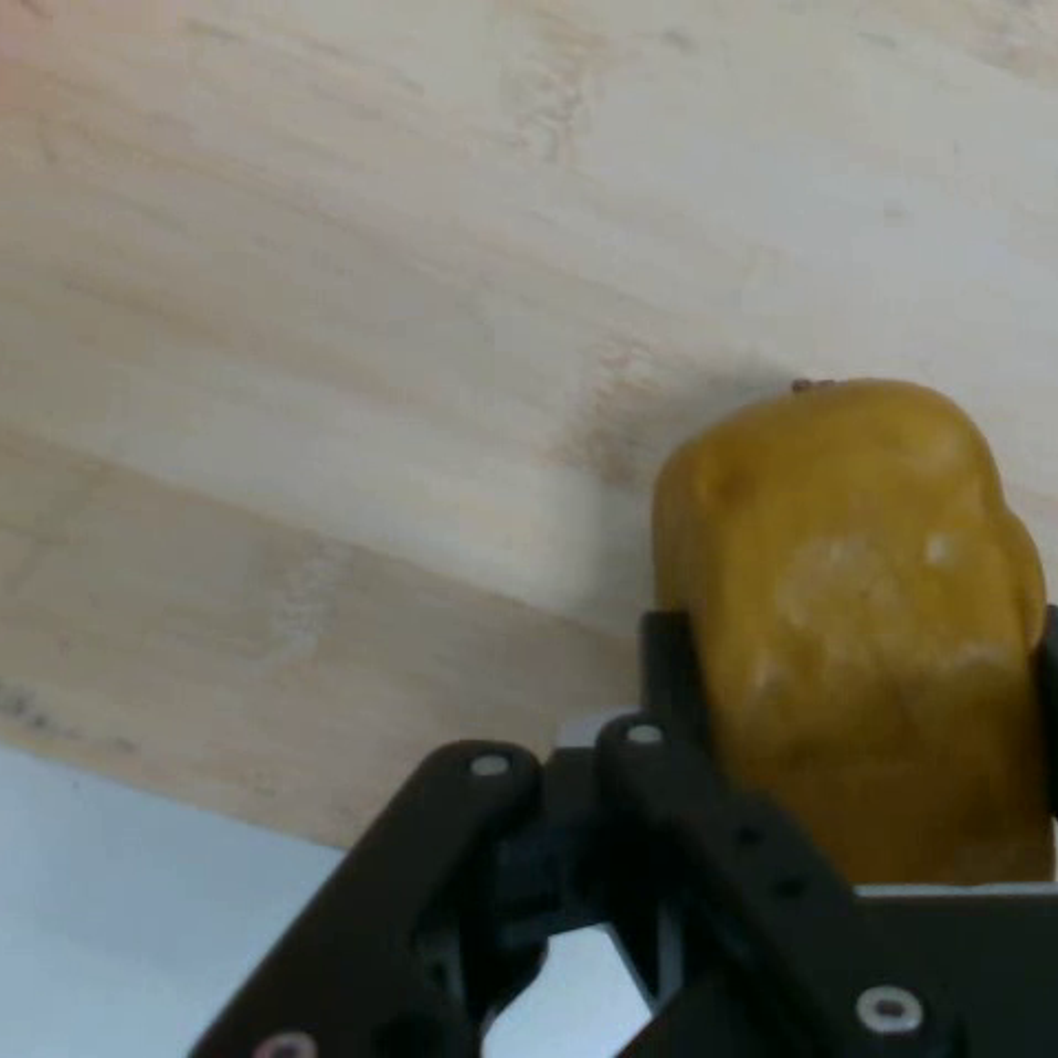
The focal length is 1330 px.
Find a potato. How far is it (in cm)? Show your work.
Position in the image: (860, 593)
Endpoints: (696, 639), (1042, 627)
Size in pixels = √((1042 - 696)² + (639 - 627)²) = 346 px
Physical size ≈ 4.6 cm
Depth = focal length · physical size / size in pixels = 1330 · 4.6 / 346 = 17.7 cm
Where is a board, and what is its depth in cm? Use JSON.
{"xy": [369, 332], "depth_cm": 21.8}
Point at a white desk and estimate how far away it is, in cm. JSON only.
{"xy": [62, 906], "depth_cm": 20.1}
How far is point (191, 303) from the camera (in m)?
0.213
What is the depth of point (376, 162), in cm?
22.1
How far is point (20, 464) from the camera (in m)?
0.205
